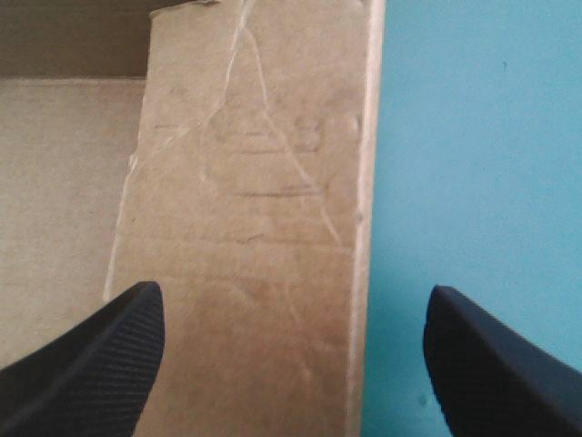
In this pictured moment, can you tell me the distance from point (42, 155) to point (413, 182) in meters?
0.213

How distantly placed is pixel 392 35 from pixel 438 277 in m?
0.135

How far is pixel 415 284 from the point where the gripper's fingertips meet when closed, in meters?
0.122

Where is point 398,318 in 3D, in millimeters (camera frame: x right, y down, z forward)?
(54, 60, 225)

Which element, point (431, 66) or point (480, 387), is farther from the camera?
point (431, 66)

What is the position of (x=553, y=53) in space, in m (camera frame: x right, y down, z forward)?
(0.139, -0.076, 0.240)

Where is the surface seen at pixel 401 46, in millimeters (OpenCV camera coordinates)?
(62, -84, 253)

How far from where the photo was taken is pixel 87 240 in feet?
0.827

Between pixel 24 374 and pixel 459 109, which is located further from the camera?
pixel 459 109

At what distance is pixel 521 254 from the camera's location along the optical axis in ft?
0.731

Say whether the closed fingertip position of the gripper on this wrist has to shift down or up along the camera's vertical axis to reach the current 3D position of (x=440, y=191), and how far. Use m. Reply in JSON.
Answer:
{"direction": "up", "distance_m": 0.035}

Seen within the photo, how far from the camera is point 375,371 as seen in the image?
0.727 feet

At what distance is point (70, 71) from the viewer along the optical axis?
0.265m

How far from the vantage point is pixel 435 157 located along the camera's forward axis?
0.238 meters

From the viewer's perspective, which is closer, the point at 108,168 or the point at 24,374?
the point at 24,374

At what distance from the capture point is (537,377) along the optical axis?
0.254ft

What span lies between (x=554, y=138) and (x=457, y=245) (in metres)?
0.074

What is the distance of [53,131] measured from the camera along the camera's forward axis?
268mm

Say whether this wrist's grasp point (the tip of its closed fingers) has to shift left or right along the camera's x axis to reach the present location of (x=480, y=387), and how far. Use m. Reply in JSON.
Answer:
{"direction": "right", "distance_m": 0.037}

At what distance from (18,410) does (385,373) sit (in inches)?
7.37

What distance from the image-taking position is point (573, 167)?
227 millimetres

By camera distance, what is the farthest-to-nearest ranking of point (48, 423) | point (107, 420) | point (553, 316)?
1. point (553, 316)
2. point (107, 420)
3. point (48, 423)

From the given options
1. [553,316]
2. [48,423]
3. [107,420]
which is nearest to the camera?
[48,423]

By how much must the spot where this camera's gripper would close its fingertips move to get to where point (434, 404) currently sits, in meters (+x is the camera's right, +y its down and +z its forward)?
(0.067, 0.066, 0.093)

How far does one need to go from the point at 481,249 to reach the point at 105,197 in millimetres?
204

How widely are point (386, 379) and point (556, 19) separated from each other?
20.9cm

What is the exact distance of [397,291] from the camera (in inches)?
8.96
